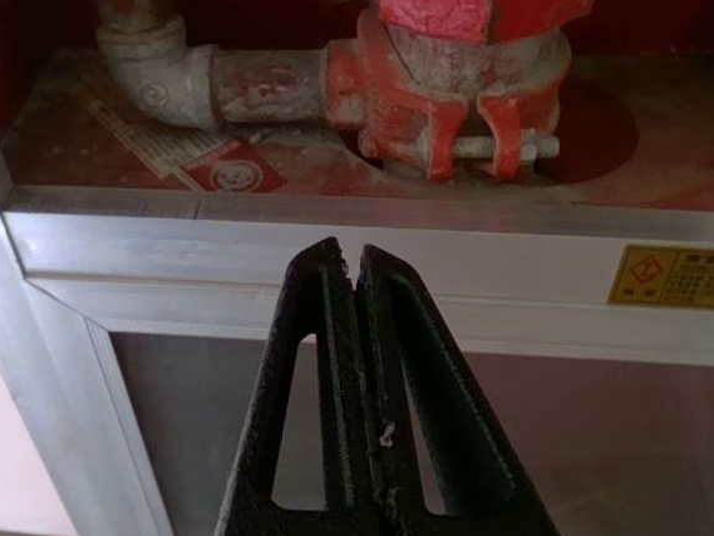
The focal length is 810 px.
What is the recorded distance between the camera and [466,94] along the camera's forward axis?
13.71 inches

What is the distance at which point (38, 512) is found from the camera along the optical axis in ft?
3.27

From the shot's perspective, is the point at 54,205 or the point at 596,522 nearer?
the point at 54,205

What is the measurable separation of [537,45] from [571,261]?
0.09 meters

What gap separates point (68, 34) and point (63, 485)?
0.28m

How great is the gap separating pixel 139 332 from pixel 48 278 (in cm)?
5.1

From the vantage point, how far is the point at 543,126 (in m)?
0.36

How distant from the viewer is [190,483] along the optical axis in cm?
49.6

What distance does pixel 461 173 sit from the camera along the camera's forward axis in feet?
1.23

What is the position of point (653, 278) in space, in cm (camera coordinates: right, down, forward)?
(11.9, 0.4, 34.7)

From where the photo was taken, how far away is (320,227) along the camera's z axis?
340 mm

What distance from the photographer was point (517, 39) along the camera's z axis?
330 millimetres

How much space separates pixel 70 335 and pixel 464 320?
0.19m

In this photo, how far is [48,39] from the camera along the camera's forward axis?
17.90 inches

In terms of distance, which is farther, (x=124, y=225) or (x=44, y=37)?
(x=44, y=37)

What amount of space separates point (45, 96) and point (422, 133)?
0.21 meters

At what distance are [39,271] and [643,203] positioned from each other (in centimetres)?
26.9

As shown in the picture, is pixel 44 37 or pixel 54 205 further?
pixel 44 37

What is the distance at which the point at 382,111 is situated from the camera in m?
0.36

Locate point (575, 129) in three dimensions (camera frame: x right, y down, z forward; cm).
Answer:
(10.2, -6.6, 40.2)

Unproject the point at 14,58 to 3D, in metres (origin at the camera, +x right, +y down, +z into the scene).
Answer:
(-0.175, -0.107, 0.405)
